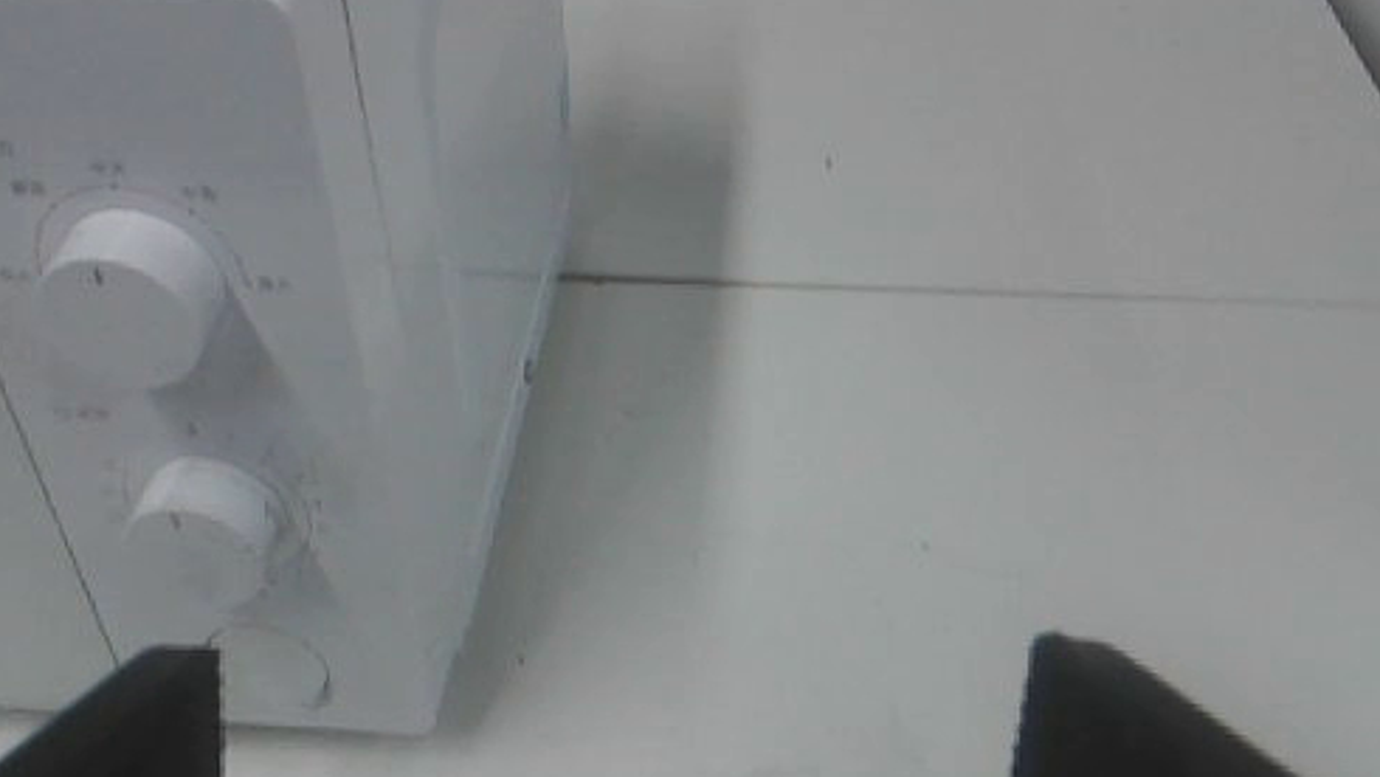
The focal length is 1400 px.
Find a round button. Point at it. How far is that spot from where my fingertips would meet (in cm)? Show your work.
Where the fingertips would meet: pixel (618, 743), depth ≈ 12.0 cm
Round button: pixel (130, 285), depth ≈ 30.4 cm
Forward = object depth - fingertip depth = 30.4 - 12.0 = 18.4 cm
Right of the fingertips ≈ -10.4 cm
Down from the fingertips ≈ -5.1 cm
Straight-line distance = √(forward² + right² + down²) = √(18.4² + (-10.4)² + (-5.1)²) = 21.7 cm
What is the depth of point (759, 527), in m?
0.500
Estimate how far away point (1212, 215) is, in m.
0.630
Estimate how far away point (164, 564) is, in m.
0.358
